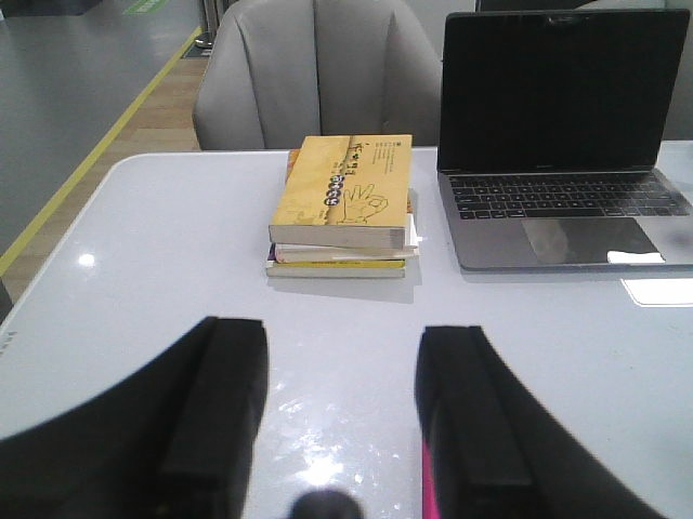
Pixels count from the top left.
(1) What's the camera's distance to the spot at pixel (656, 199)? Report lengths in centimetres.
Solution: 67.5
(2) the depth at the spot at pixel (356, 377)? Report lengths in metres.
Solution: 0.477
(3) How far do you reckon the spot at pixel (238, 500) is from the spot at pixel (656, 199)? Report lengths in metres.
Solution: 0.723
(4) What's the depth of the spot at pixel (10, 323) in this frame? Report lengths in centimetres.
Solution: 54.1
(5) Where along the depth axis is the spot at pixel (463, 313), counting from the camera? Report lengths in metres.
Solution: 0.537
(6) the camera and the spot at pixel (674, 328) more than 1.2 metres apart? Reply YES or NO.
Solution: NO
